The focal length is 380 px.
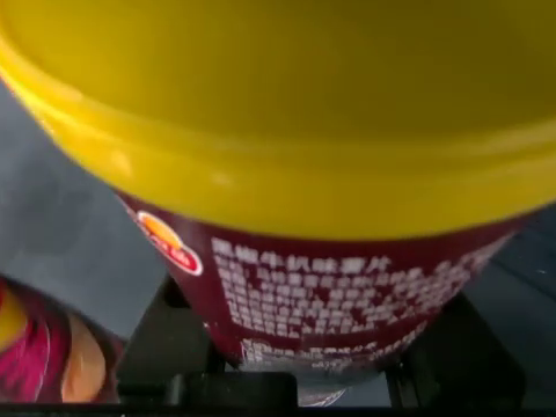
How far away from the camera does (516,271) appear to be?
265 millimetres

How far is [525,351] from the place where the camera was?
239mm

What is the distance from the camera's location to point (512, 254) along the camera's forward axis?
0.841 ft

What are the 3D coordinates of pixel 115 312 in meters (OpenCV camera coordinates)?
(-0.123, 0.078, 0.282)

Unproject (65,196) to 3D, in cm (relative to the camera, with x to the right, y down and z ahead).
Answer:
(-20.6, -1.2, 35.9)

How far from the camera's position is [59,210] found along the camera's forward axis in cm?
34.9

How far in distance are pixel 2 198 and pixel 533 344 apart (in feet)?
1.504

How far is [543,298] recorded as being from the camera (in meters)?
0.257

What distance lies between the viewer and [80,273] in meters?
0.305

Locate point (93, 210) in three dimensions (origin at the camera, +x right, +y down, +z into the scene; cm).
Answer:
(-17.1, 0.2, 34.4)

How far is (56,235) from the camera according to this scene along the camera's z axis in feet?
1.085

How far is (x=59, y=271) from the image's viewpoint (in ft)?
1.013

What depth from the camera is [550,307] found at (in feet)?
0.830
